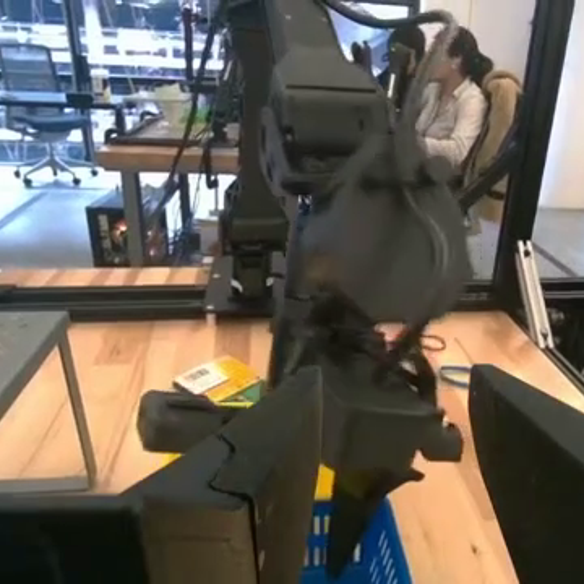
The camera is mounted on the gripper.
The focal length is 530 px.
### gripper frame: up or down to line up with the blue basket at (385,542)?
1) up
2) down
2)

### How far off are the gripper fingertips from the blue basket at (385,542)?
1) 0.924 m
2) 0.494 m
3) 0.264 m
3)

